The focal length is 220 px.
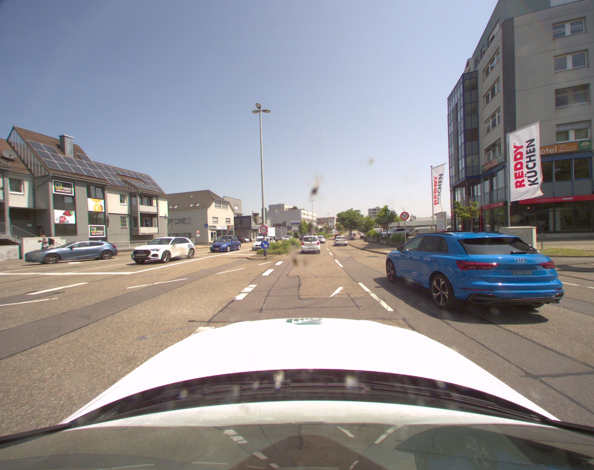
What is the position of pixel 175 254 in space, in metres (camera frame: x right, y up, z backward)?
(-8.06, -1.33, -14.27)

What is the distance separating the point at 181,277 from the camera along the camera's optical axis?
8.51m

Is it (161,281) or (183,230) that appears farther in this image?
(183,230)

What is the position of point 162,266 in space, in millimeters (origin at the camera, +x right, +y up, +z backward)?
(-7428, -1710, -11890)

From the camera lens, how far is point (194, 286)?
691 cm

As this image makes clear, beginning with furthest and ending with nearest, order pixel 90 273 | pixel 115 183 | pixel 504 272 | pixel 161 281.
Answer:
pixel 115 183 > pixel 90 273 > pixel 161 281 > pixel 504 272

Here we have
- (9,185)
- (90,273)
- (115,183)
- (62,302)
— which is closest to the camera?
(62,302)

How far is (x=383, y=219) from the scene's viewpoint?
98.2 ft

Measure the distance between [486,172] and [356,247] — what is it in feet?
55.2

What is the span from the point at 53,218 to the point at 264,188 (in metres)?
22.8

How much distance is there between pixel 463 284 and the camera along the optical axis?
395cm

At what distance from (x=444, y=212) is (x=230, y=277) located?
16.1 m

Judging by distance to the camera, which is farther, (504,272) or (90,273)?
(90,273)

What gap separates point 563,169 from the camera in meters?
23.4

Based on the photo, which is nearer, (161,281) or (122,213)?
(161,281)

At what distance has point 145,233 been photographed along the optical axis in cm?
3204

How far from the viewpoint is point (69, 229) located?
24362 mm

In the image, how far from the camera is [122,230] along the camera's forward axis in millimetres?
30526

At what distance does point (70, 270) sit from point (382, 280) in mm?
14555

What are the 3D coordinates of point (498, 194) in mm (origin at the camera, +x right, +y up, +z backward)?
(20240, 3978, -22849)

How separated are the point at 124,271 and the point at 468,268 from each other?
13.2 meters

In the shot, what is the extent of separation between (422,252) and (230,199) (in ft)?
227

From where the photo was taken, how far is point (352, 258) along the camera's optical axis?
15.2 metres
